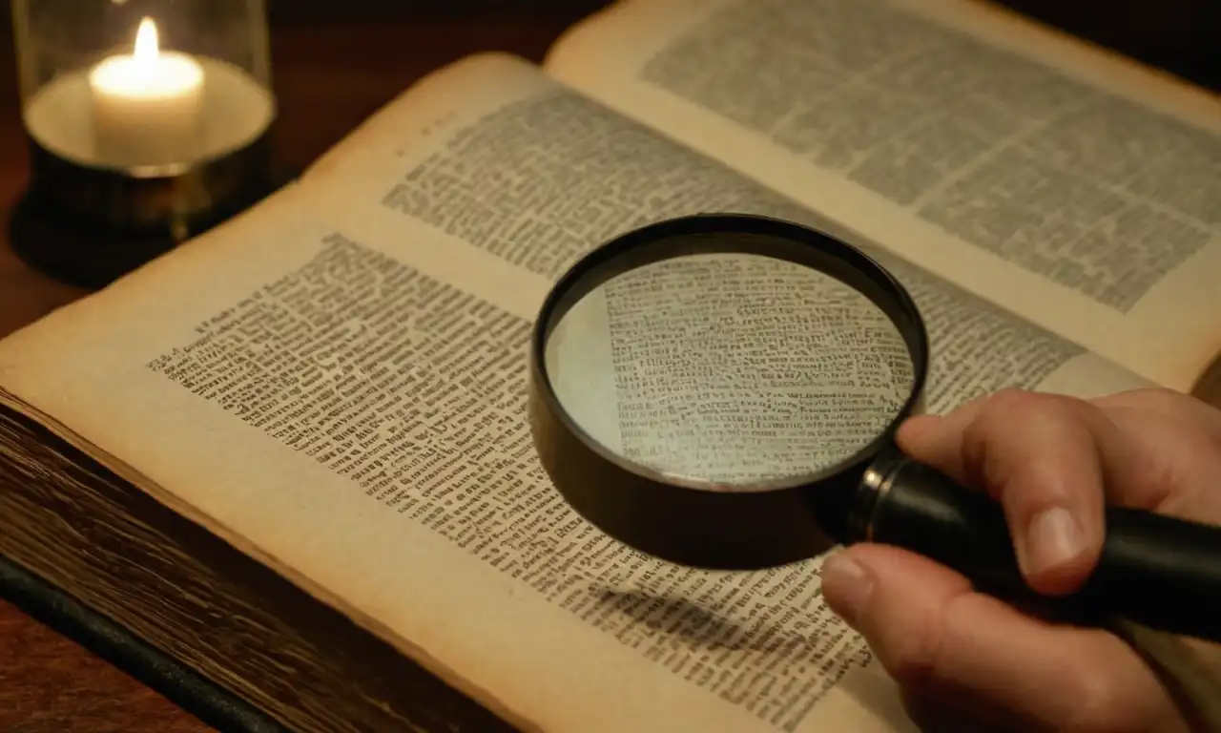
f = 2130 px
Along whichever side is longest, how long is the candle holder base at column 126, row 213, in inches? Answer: 2.9
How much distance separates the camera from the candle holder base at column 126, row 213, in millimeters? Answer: 545
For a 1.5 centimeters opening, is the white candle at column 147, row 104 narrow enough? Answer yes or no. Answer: no
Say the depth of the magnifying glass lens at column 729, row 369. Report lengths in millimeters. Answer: 445
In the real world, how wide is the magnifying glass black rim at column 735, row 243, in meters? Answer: 0.077
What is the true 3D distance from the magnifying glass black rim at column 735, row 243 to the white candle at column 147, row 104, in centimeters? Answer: 20.1
